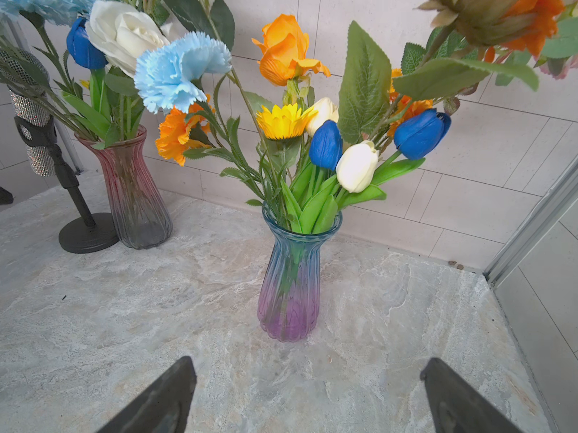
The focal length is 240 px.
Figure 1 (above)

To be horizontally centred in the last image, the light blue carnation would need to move right.
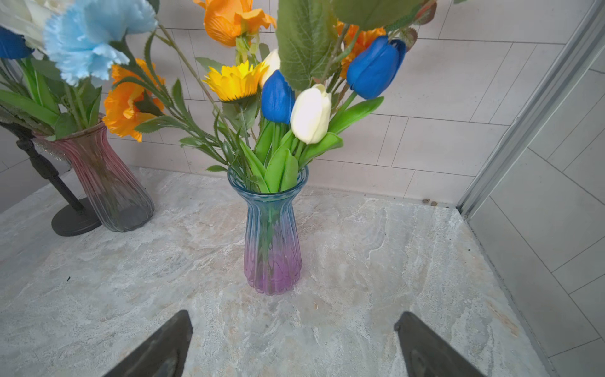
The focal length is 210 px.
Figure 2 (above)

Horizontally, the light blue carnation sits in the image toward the left.
